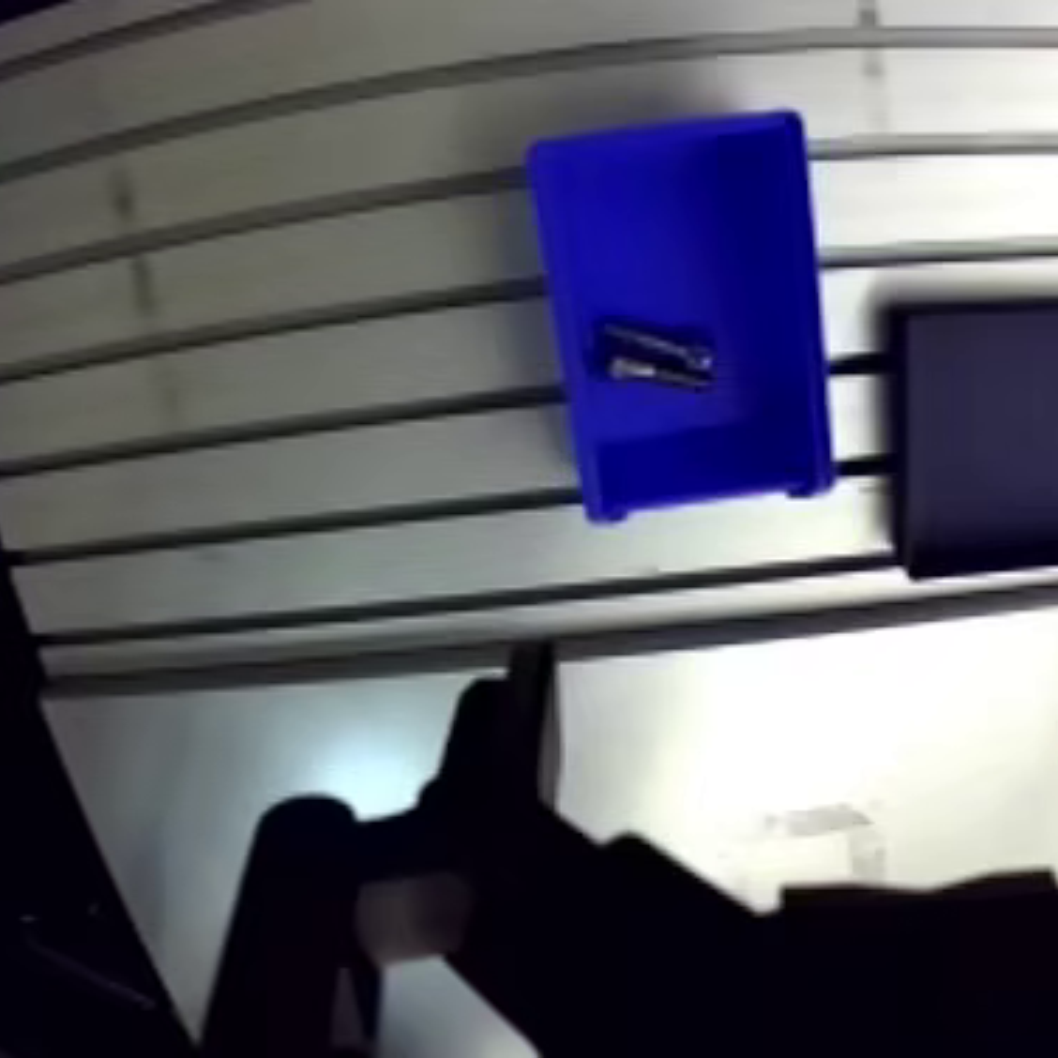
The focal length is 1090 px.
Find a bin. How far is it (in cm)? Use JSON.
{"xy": [699, 465], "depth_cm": 48.1}
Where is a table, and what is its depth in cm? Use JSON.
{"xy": [234, 395], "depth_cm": 48.7}
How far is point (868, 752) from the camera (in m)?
0.554
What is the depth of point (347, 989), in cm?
9.6
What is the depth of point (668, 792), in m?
0.561
